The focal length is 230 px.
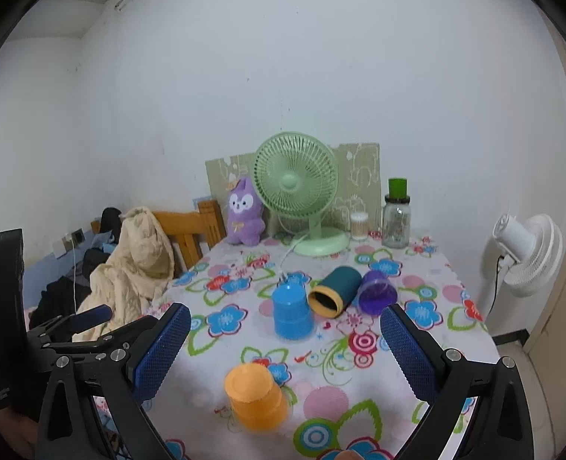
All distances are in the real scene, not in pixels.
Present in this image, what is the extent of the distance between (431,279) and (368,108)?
510 mm

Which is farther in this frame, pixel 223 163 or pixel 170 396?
pixel 223 163

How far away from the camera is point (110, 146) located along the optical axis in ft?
2.85

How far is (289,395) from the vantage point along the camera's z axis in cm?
24.7

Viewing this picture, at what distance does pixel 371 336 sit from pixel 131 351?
352 millimetres

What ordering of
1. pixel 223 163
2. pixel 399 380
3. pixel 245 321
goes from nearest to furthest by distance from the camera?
1. pixel 399 380
2. pixel 245 321
3. pixel 223 163

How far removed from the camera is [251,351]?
33.2cm

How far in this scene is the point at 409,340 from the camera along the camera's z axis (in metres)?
0.08

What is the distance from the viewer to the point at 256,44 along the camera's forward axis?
58.0cm

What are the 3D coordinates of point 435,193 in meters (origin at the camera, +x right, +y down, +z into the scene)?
(0.495, -0.123, 0.620)

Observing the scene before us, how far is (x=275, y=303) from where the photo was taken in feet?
1.08

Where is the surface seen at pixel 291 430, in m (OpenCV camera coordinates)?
(0.009, 0.238, 0.195)

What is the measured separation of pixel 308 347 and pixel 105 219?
116.4 cm

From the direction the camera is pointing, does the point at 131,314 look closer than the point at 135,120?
Yes

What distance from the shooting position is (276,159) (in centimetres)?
51.9

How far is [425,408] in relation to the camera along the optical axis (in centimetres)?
17.7

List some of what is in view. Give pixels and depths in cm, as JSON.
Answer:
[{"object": "purple cup", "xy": [376, 292], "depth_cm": 36.3}, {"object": "blue cup", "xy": [291, 313], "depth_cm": 32.5}]

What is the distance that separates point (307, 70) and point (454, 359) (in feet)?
2.50
